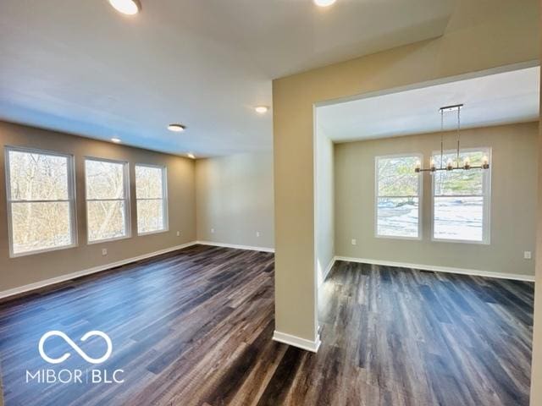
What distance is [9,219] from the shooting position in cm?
350

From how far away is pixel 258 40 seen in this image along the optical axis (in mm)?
1666

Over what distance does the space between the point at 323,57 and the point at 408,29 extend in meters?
0.60

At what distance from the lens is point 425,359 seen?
203 centimetres

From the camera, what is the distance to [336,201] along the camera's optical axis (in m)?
5.05

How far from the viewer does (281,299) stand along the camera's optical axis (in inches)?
90.7

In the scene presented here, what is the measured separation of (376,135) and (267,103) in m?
2.63

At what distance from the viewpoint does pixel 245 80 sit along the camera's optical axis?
7.36ft

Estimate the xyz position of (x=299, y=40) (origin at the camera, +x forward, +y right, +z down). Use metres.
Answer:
(1.67, 0.21, -1.20)

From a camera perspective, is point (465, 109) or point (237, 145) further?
point (237, 145)

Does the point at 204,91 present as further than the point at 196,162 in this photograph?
No

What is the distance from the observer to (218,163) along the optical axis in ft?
21.8

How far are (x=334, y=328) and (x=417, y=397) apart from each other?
0.94 meters

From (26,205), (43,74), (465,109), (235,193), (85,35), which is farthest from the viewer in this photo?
(235,193)

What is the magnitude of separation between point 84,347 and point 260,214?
4334 mm

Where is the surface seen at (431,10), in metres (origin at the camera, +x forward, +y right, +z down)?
(1.43, 1.01, -1.21)

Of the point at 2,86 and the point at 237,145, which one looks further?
the point at 237,145

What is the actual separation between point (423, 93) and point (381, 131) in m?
1.57

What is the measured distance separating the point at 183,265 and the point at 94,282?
1.51m

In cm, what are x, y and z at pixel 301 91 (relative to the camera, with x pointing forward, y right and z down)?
(212, 29, -104)

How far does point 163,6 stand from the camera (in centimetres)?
136

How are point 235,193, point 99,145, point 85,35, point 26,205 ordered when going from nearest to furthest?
1. point 85,35
2. point 26,205
3. point 99,145
4. point 235,193

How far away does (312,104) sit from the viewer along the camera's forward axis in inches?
81.7
